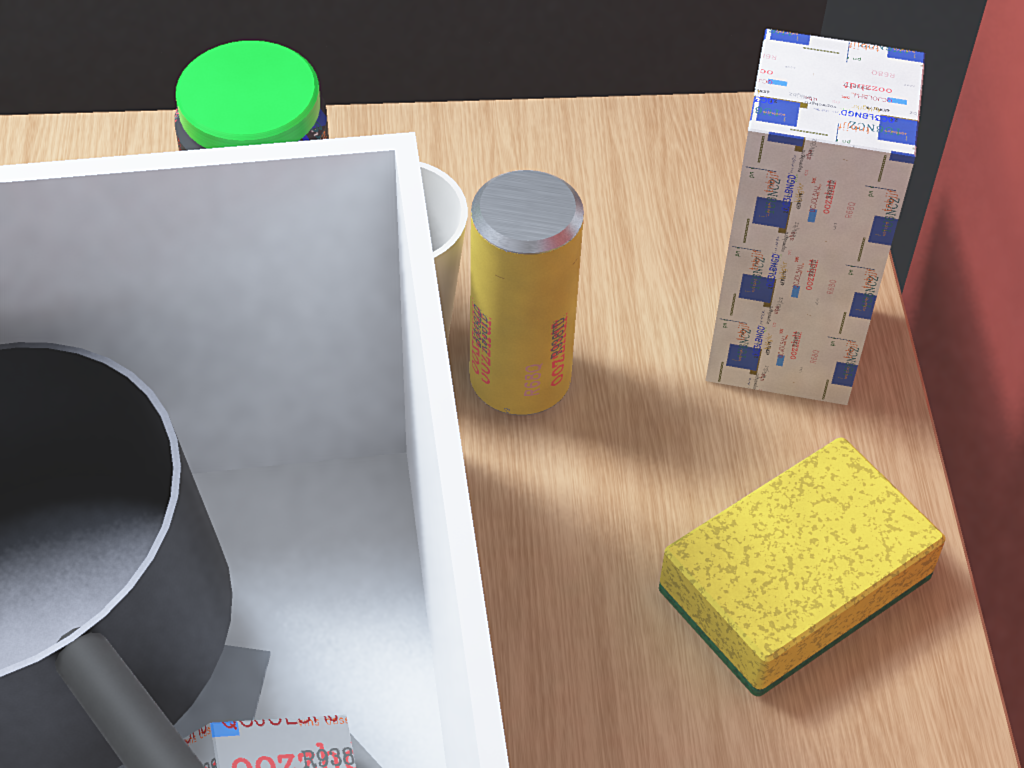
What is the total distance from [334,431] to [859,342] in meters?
0.265

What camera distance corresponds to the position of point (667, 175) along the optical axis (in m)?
1.077

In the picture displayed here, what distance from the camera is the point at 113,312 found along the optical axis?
0.835 meters

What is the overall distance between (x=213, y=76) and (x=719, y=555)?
0.333m

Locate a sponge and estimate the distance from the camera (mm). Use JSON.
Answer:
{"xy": [799, 565], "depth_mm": 876}

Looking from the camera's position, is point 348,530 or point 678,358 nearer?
point 348,530

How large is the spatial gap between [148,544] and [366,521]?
0.396 feet

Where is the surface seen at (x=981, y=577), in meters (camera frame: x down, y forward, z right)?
(0.118, 1.146, 0.287)

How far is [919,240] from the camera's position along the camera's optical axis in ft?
4.107

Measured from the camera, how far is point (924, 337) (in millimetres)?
1249

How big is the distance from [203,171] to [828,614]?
0.345 m

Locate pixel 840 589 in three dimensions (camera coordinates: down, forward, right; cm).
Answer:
(9.5, 86.8, 15.2)

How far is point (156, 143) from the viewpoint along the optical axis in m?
1.083

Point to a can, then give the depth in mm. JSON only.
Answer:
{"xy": [524, 290], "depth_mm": 886}

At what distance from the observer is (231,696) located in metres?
0.862

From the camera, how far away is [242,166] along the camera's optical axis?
77.4 cm

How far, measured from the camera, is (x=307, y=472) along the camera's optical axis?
3.090 ft

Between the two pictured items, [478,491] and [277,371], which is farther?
[478,491]
